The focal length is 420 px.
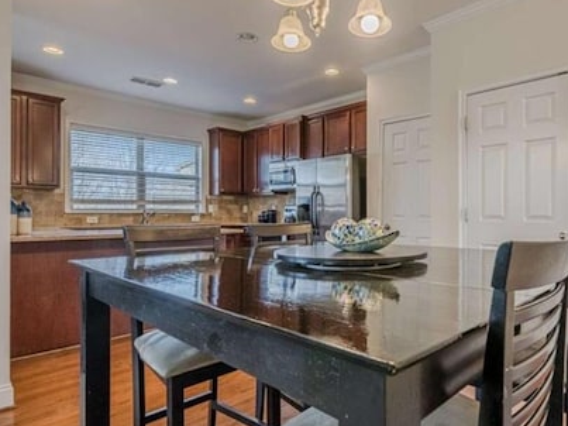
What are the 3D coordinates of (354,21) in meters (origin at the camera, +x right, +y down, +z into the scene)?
(0.31, -0.83, 1.79)

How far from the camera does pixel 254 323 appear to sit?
793 millimetres

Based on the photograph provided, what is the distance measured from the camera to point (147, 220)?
600cm

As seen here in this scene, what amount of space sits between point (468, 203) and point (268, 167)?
11.3ft

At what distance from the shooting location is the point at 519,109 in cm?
278

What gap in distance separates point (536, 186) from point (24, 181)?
4859mm

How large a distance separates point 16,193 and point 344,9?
13.7ft

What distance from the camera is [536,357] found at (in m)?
0.77

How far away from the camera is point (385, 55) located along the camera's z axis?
13.2 ft

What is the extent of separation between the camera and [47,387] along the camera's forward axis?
2.80 meters

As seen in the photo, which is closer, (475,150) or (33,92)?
(475,150)

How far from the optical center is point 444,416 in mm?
1016

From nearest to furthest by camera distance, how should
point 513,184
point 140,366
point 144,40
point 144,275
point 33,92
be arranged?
point 144,275, point 140,366, point 513,184, point 144,40, point 33,92

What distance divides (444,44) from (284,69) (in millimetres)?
1839

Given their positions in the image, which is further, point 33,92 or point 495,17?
point 33,92

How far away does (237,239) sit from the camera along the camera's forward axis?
230 inches

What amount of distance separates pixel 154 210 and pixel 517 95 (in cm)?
480

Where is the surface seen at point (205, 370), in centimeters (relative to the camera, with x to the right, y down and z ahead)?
(-25, 52, 150)

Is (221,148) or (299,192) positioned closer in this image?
(299,192)

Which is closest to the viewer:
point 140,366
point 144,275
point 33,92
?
point 144,275

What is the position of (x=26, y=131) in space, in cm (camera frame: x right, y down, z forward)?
(-260, -84, 480)

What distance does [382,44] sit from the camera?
3.75 m

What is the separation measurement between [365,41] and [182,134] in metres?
3.44
